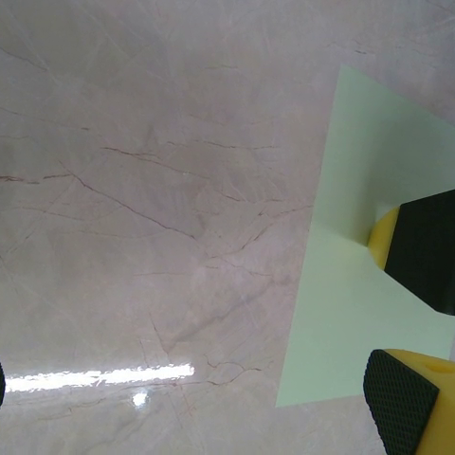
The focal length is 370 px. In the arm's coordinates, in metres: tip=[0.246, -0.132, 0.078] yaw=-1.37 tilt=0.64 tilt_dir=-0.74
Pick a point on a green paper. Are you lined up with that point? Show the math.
Green paper: at (391, 154)
Spot straight below the gripper: (98, 305)
Error right in the image ≈ 0.186 m
Error up in the image ≈ 0.067 m
Image right, in the arm's axes = (cos(yaw), sin(yaw)) = (cos(-1.37), sin(-1.37)) = (0.199, -0.980)
Image up, in the arm's axes = (-sin(yaw), cos(yaw)) = (0.980, 0.199)
Move = error right · image right + error up · image up = 0.186 · (0.199, -0.980) + 0.067 · (0.980, 0.199) = (0.103, -0.169) m
Target = tip + move = (0.246, -0.132) + (0.103, -0.169) = (0.349, -0.301) m
Length of the move = √(0.103² + (-0.169)²) = 0.198 m
Lined up (within 0.02 m)? 0.198 ≥ 0.02, so no
